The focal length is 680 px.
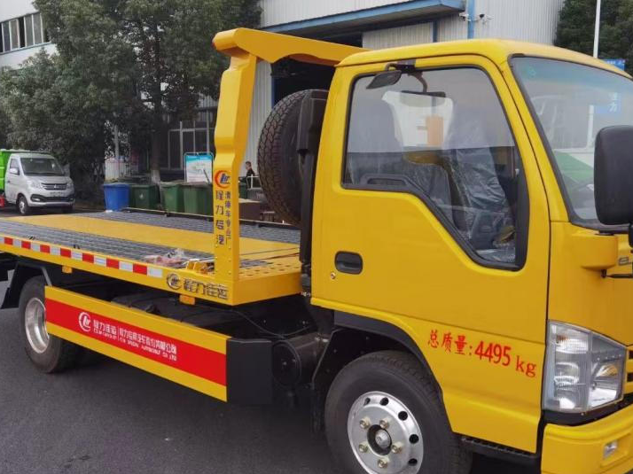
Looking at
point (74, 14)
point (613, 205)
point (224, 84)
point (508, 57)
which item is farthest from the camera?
point (74, 14)

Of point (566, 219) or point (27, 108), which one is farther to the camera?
point (27, 108)

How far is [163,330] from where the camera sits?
14.4 feet

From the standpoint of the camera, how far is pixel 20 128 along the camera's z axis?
2374cm

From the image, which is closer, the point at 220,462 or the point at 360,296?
the point at 360,296

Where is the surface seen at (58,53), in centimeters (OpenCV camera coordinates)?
(-902, -640, 2377)

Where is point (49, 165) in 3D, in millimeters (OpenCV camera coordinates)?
(-9005, -2417, 22884)

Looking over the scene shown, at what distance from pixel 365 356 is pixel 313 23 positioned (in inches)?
724

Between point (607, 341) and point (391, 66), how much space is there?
5.32ft

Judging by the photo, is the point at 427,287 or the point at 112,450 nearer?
the point at 427,287

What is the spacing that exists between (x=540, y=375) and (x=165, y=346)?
2.50 meters

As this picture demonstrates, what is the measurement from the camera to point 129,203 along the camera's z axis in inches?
686

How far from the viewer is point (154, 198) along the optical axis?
1640 cm

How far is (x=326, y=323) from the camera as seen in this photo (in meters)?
3.81

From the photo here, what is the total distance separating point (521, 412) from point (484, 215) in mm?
865

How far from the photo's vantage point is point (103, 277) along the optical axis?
5.40m

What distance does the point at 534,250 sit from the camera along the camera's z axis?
2.78m

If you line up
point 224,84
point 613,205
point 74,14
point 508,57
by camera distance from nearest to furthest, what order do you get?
point 613,205, point 508,57, point 224,84, point 74,14

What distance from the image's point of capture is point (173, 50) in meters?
20.2

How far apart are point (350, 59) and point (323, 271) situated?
1.12 meters

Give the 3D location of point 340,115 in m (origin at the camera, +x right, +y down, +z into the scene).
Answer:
(0.13, -0.63, 3.53)

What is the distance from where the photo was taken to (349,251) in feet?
11.2

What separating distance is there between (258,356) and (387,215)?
1178mm
